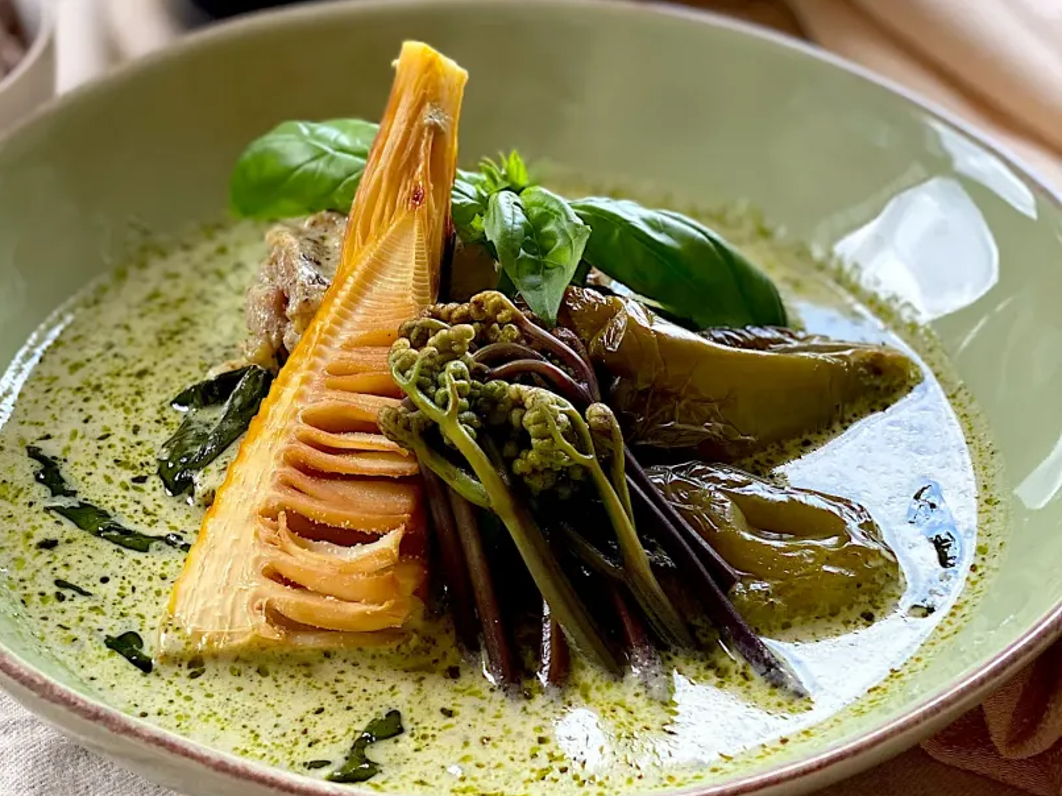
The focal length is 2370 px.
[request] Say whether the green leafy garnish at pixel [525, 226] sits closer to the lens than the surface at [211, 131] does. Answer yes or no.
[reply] Yes
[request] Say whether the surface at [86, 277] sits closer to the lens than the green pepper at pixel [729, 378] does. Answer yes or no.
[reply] No
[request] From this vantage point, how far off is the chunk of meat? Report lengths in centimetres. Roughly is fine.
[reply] 47 cm
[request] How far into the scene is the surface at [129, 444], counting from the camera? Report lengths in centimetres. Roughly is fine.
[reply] 47 cm
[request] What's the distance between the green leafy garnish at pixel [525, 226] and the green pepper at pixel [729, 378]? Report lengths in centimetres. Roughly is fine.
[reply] 5 cm
